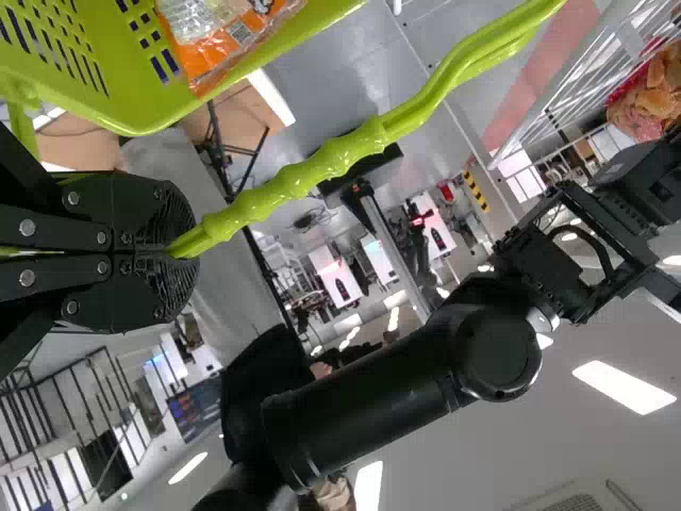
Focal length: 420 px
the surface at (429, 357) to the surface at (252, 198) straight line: 21.3 cm.
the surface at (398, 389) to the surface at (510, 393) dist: 8.4 cm.
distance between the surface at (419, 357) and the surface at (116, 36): 35.5 cm.
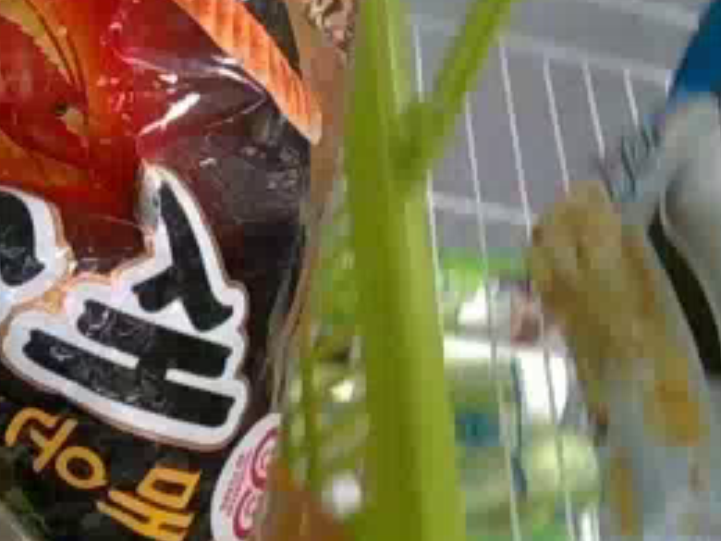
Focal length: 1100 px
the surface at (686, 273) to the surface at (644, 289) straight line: 2.0 cm.
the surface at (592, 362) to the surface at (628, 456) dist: 4.1 cm.
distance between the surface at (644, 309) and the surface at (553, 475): 30.4 cm.
